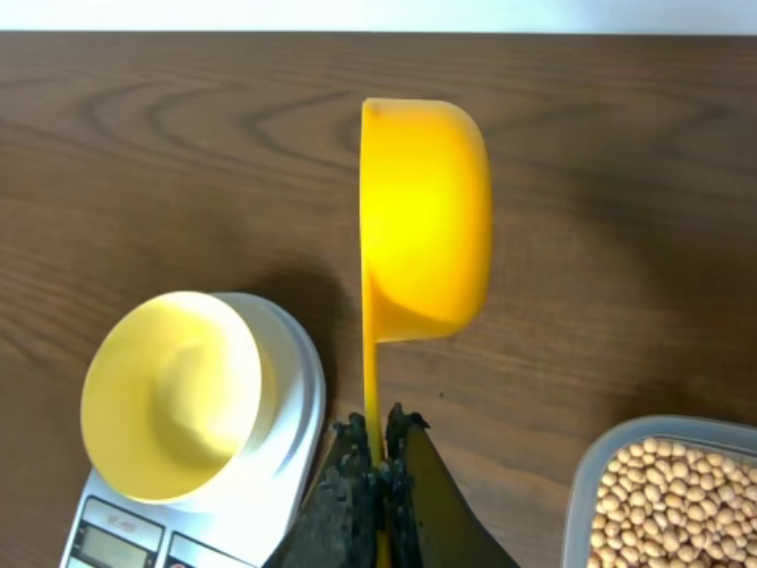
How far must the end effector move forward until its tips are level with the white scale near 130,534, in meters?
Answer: approx. 0.163 m
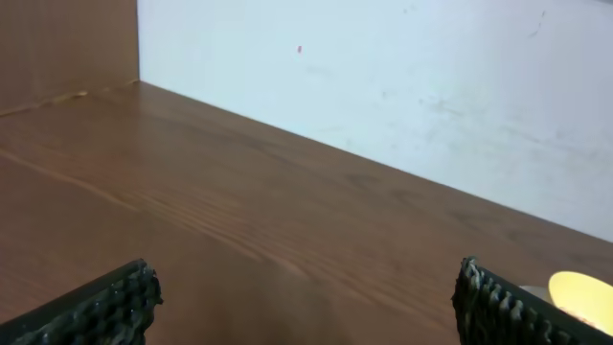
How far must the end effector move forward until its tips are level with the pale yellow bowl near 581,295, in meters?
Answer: approx. 0.166 m
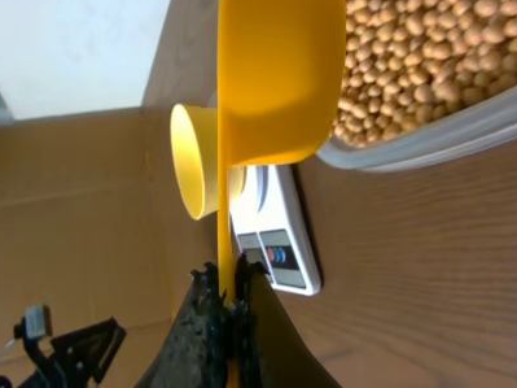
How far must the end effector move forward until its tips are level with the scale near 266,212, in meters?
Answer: approx. 0.276 m
